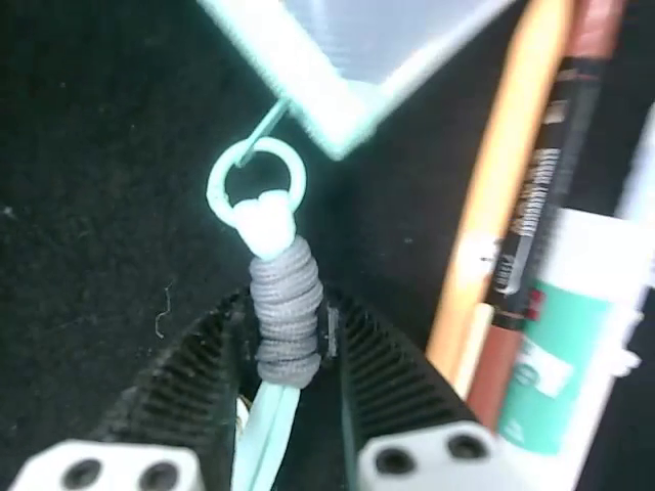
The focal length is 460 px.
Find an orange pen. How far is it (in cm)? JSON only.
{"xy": [501, 205], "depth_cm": 12.7}
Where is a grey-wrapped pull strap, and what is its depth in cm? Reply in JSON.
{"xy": [288, 297], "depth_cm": 12.0}
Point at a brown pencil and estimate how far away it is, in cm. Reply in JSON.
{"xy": [562, 144], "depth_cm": 12.6}
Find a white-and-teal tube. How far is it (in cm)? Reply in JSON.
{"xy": [558, 338], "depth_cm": 12.7}
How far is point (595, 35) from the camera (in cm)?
12.2
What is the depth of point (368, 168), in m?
0.131
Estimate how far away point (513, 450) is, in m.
0.134
